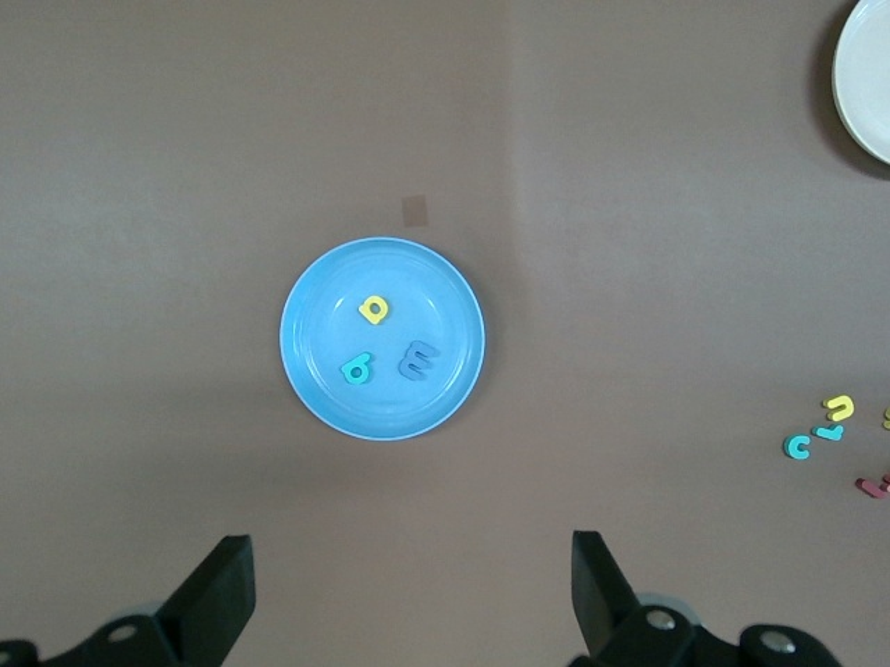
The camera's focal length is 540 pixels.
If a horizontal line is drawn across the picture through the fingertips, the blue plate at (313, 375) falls above it.
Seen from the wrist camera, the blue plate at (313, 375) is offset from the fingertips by 0.13 m to the left.
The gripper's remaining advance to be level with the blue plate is 0.37 m.
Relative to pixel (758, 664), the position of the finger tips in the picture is higher.
